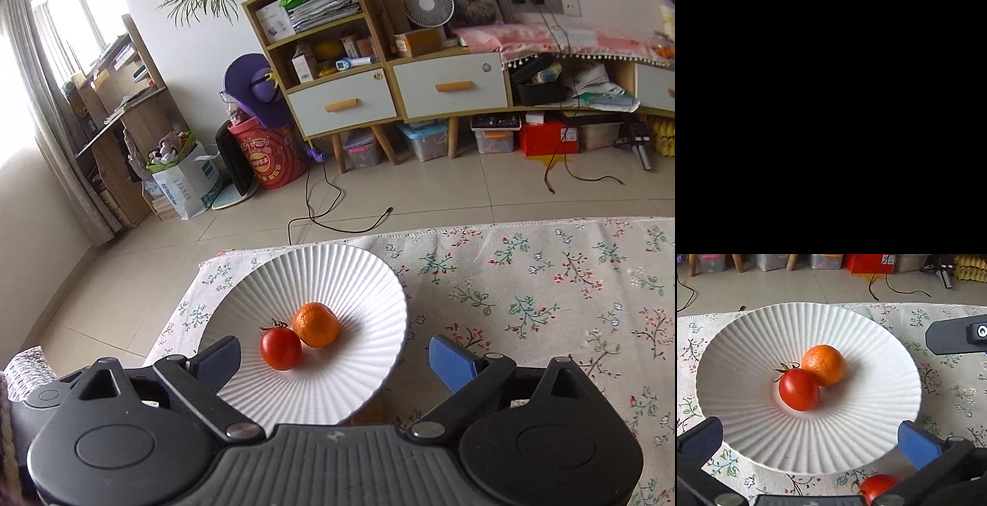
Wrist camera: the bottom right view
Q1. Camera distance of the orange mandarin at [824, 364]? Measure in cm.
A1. 25.4

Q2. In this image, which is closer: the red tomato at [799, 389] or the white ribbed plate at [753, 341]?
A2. red tomato

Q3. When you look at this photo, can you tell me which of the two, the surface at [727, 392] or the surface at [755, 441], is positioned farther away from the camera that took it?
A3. surface at [727, 392]

